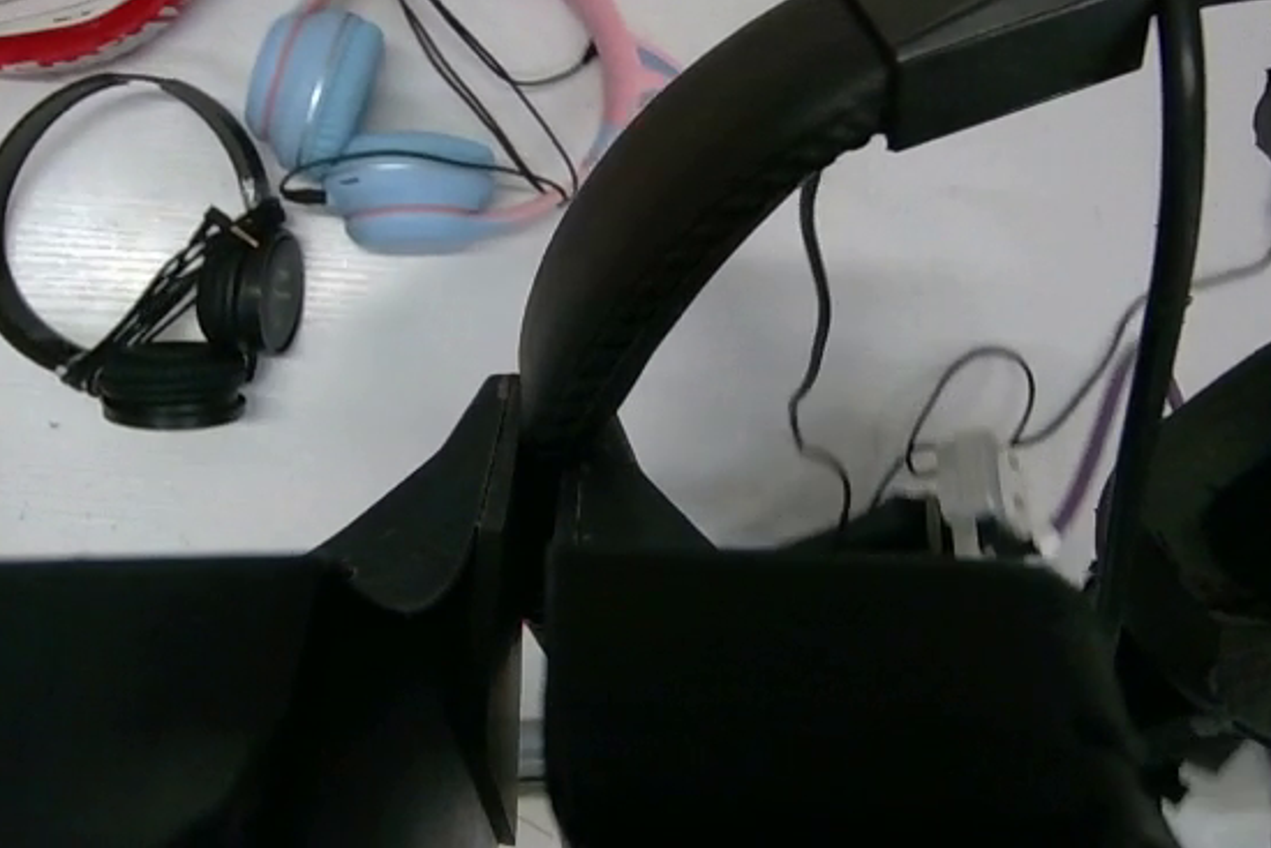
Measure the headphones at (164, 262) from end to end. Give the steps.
Real size ~ 16.7 cm
Endpoints: (5, 142), (282, 351)
Apparent size = sqrt((282 - 5)**2 + (351 - 142)**2) = 347 px
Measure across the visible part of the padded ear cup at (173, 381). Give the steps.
Real size ~ 4.1 cm
Endpoints: (173, 343), (173, 428)
Apparent size = 428 - 343 = 85 px
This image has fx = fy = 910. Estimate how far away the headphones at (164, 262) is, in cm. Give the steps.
Distance from the camera = focal length * real size / apparent size = 910 * 16.7 / 347 = 43.8 cm
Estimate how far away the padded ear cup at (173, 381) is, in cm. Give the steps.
Distance from the camera = focal length * real size / apparent size = 910 * 4.1 / 85 = 43.9 cm
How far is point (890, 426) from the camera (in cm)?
59.3
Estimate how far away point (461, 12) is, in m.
0.525
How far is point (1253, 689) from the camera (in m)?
0.152
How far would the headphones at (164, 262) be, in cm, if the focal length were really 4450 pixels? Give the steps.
Distance from the camera = focal length * real size / apparent size = 4450 * 16.7 / 347 = 214.2 cm
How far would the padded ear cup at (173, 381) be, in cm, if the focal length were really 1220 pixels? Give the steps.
Distance from the camera = focal length * real size / apparent size = 1220 * 4.1 / 85 = 58.8 cm
